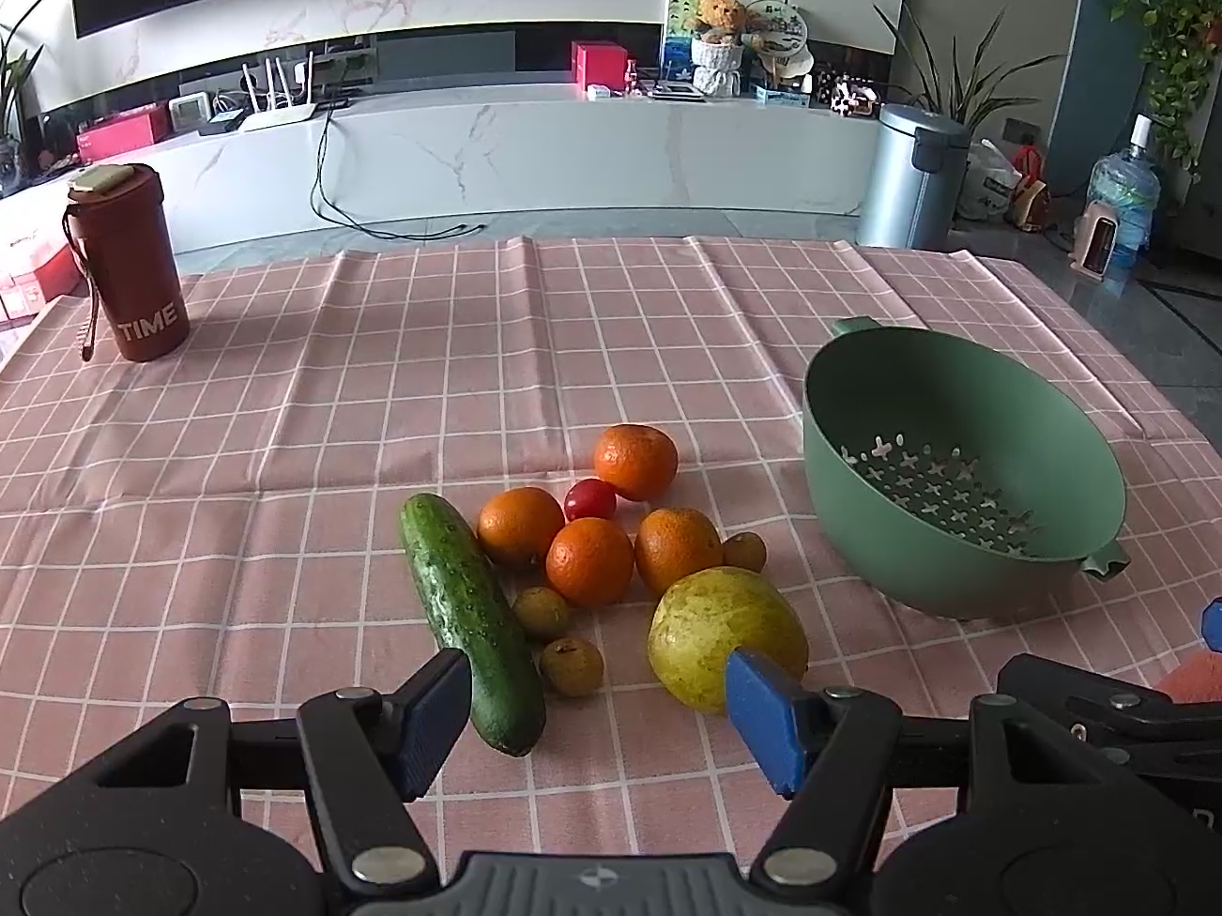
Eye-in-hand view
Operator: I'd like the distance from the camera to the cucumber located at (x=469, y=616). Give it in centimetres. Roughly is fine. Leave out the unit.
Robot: 29
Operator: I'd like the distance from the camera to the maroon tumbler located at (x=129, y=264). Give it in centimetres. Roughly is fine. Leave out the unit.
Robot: 44
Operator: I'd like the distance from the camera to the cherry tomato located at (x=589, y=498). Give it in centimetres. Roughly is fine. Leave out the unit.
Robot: 37
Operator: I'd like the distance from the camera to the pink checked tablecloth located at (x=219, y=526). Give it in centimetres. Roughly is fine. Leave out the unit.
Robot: 37
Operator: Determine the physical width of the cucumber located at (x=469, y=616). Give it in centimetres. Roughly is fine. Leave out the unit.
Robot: 4
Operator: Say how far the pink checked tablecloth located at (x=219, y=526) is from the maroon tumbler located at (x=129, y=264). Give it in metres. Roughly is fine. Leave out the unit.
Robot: 0.26
